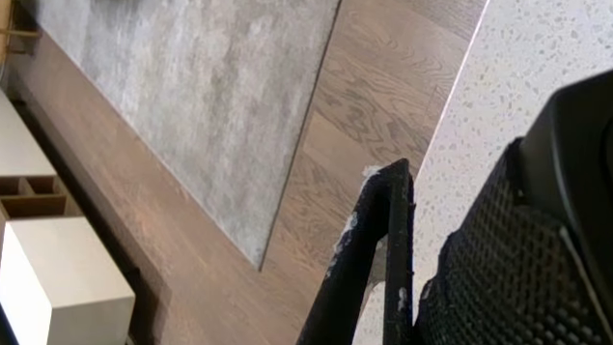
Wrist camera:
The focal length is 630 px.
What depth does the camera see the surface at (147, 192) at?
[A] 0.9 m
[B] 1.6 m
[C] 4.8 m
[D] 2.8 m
D
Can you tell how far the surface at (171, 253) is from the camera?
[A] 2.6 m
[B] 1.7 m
A
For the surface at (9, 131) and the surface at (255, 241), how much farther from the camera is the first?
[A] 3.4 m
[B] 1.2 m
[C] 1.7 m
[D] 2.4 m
C
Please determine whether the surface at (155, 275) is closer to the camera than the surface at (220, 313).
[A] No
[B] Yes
A
